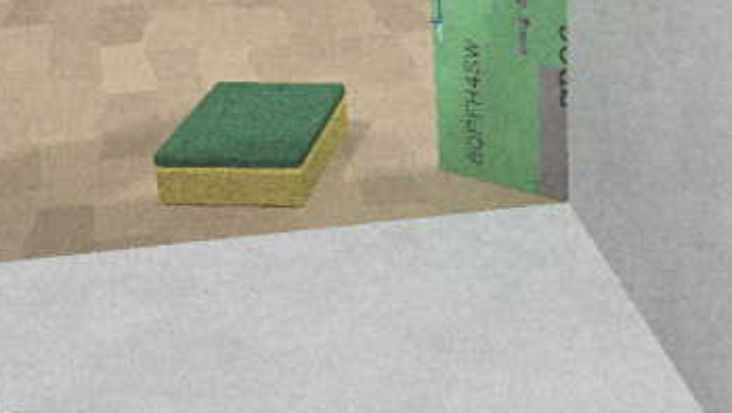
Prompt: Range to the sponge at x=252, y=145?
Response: 64.0 cm

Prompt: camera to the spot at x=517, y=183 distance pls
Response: 63.6 cm

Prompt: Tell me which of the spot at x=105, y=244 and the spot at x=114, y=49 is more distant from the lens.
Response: The spot at x=114, y=49

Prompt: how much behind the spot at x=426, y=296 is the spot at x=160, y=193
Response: 12.0 cm

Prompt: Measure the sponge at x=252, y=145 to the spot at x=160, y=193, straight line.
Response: 4.8 cm

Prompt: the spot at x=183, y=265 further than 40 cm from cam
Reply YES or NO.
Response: YES

